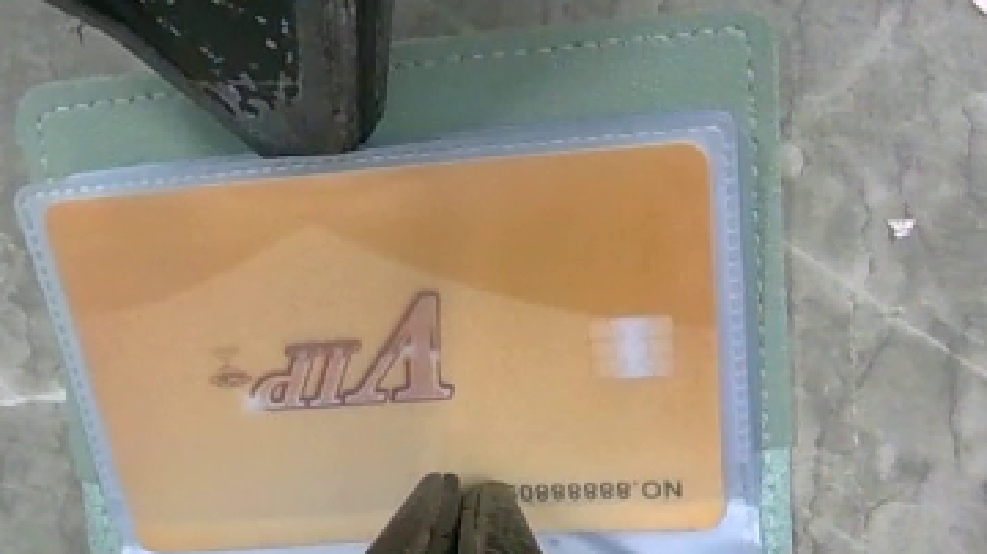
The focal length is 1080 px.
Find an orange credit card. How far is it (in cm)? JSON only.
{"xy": [305, 341], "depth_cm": 14.9}
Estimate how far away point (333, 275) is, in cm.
14.6
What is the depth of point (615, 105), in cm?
14.5
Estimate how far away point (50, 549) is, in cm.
16.7
